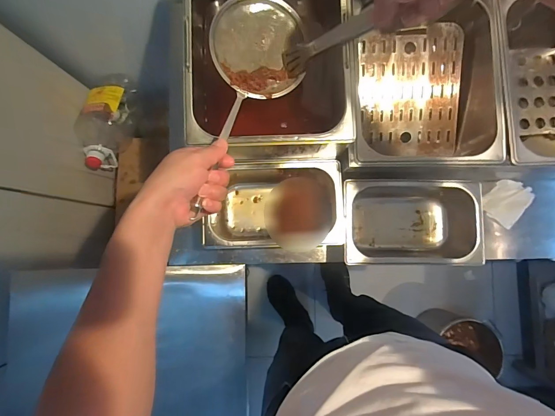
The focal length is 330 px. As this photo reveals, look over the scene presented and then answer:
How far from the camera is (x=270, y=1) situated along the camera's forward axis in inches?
20.78

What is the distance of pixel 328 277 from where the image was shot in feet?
4.784

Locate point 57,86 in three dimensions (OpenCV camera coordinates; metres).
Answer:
(-0.675, -0.374, 1.012)

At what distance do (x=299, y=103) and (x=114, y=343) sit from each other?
0.523 metres

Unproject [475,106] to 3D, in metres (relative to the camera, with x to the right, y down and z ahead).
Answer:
(0.401, -0.205, 0.668)

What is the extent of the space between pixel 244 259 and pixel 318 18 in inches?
20.74

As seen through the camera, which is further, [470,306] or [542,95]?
[470,306]

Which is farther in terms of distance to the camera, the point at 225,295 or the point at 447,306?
the point at 447,306

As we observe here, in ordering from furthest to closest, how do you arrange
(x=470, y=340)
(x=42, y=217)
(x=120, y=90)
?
1. (x=470, y=340)
2. (x=120, y=90)
3. (x=42, y=217)

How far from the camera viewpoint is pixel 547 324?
126.4 cm

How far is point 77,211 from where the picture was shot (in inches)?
38.03

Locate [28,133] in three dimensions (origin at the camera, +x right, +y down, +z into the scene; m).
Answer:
(-0.632, -0.190, 0.840)

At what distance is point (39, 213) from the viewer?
33.64 inches

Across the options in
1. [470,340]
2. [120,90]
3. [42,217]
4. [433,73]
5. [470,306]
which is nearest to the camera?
[433,73]

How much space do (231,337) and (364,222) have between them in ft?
1.243

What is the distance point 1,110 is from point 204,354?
724 mm

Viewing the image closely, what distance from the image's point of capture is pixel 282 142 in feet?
1.690

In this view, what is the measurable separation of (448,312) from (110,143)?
1.590m

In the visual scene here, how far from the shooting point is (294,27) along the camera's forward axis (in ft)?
1.800

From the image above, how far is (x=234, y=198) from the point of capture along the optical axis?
0.721 metres

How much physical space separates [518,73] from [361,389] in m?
0.771

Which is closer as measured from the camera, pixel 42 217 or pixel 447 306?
pixel 42 217

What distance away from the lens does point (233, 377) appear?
2.282 feet
